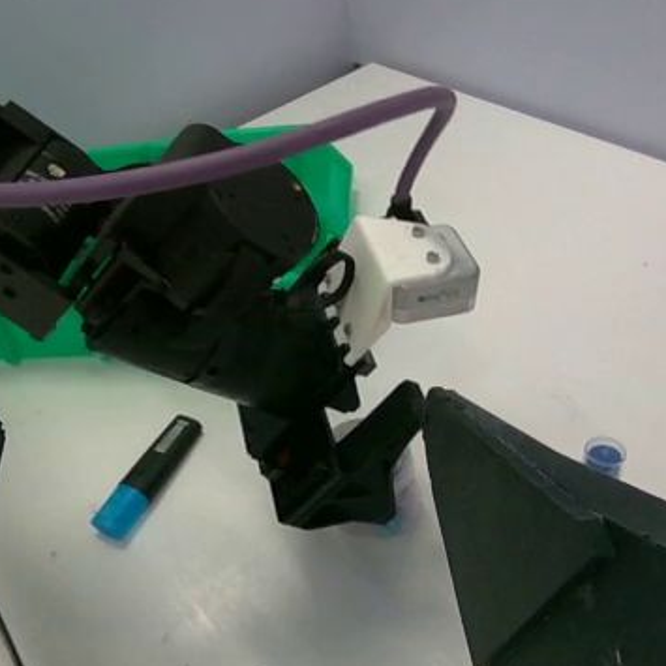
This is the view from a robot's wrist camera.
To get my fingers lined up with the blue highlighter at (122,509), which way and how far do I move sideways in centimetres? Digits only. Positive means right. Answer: -7.1
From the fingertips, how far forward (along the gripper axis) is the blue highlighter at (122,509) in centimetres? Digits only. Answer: 13.3
